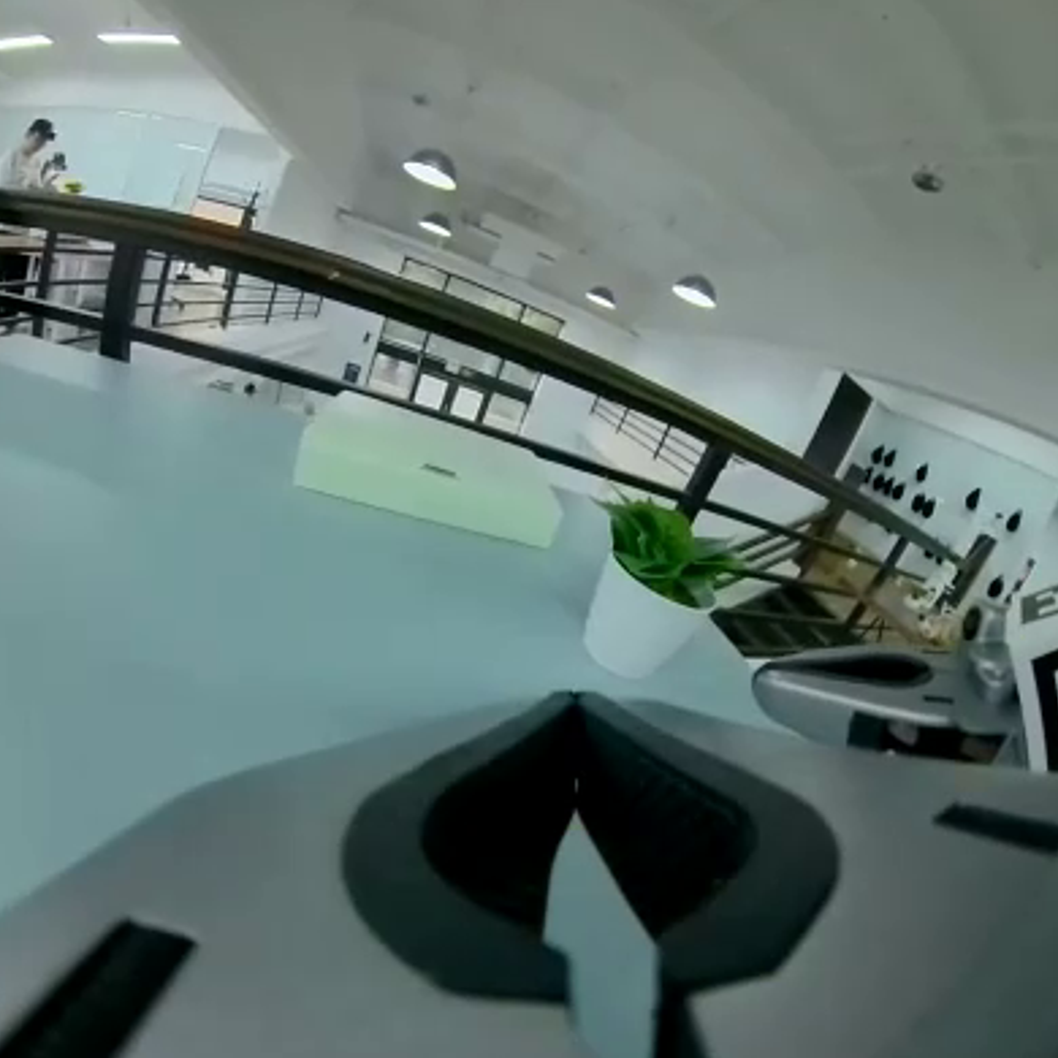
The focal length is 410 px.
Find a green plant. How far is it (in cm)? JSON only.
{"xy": [657, 549], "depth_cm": 33.7}
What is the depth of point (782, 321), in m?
4.385
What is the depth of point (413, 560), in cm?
38.8
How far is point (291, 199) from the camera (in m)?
3.872
